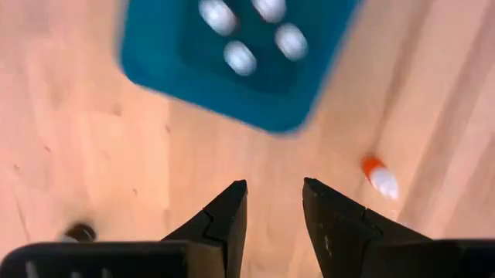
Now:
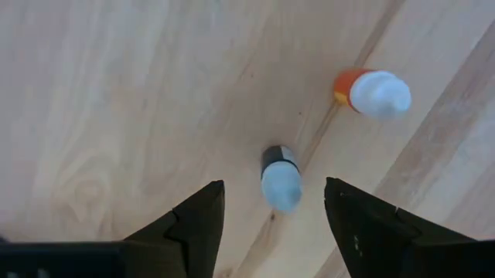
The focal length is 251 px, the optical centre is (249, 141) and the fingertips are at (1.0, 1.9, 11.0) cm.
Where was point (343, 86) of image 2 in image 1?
[365, 169]
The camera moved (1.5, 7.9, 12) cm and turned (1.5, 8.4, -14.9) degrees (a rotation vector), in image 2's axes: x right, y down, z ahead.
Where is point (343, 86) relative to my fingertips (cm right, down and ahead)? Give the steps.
Same point in image 1: (365, 169)
Lens distortion: small
Corrected for the turn = (365, 169) rotated by (-1.5, -8.4, 14.9) degrees = (313, 197)
Parallax in y = 197 − 86 = 111 px
Pixels from centre = 197 − 141 = 56 px
Depth = (focal length × move down − pixels from centre × move ahead) ÷ parallax = (251 × 7.9 − 56 × 12) ÷ 111 = (1982.9 − 672) ÷ 111 = 1310.9 ÷ 111 = 11.8 cm
Right of the camera = (x − centre x) × depth ÷ focal length = (343 − 249) × 11.8 ÷ 251 = 4.4 cm
Down from the camera = (y − centre y) × depth ÷ focal length = (86 − 141) × 11.8 ÷ 251 = -2.6 cm
Offset = (right, down, depth) − fingertips = (4.4, -2.6, 11.8) − (1.0, 1.9, 11.0) = (3.4, -4.5, 0.8) cm
Between the fingers? no
